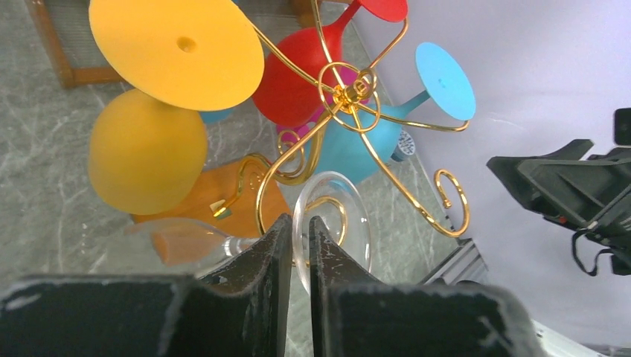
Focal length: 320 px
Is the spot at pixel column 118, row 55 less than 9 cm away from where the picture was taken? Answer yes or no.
no
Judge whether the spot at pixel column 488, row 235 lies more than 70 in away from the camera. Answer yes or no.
no
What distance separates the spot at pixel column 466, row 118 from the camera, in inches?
It's 10.3 in away.
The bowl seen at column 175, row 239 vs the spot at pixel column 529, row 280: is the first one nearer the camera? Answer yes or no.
yes
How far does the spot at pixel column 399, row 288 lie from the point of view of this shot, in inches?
1.3 in, roughly.
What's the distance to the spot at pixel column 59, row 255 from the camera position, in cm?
It's roughly 35.8 cm from the lens.
